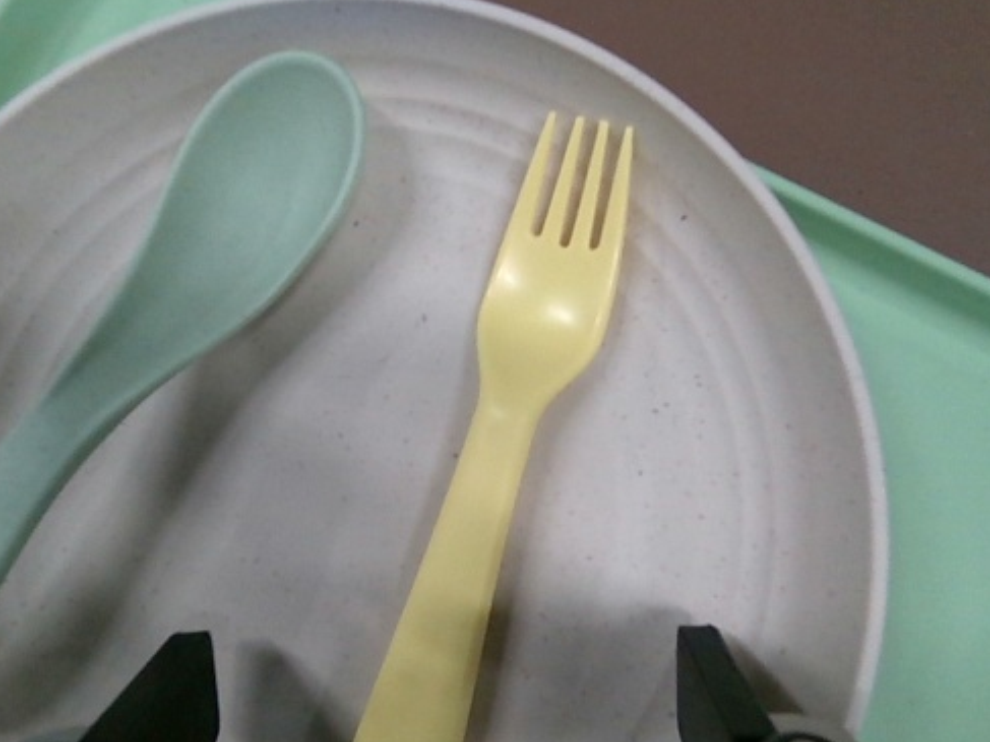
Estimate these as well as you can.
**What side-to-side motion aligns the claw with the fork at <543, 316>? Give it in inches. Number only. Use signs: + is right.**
+0.7

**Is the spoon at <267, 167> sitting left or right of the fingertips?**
left

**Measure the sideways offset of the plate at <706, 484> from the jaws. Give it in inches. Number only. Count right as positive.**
+2.0

